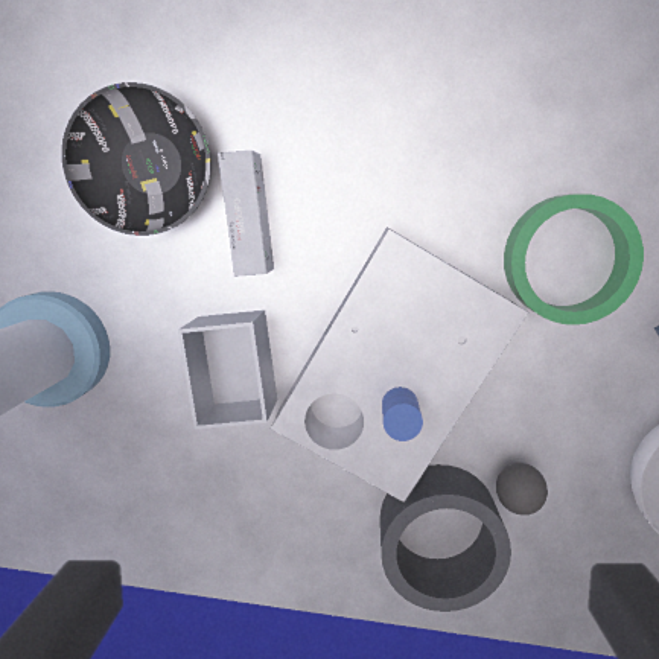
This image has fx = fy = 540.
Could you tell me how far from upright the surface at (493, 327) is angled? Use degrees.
Roughly 90 deg.
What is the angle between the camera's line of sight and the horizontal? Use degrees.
Roughly 77 deg.
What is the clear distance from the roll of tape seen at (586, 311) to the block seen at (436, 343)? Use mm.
Roughly 4 millimeters.
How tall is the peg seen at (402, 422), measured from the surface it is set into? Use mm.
Roughly 34 millimeters.
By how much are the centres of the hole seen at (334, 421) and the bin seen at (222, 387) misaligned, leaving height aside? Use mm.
Roughly 87 millimeters.
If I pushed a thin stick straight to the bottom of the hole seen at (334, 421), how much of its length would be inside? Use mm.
Roughly 41 millimeters.
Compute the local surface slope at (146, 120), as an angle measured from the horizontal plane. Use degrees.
Roughly 30 deg.
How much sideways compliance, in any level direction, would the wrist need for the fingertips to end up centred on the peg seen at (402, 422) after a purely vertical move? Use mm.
Roughly 86 millimeters.
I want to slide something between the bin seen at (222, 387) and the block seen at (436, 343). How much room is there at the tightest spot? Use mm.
Roughly 5 millimeters.
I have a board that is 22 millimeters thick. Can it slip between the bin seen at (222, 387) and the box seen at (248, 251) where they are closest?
Yes.
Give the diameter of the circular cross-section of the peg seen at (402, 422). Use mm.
Roughly 27 millimeters.
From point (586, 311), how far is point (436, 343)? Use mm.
Roughly 117 millimeters.
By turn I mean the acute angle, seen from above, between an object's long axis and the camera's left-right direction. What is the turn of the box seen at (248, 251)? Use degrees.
Roughly 84 deg.
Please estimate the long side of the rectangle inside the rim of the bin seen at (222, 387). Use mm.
Roughly 70 millimeters.
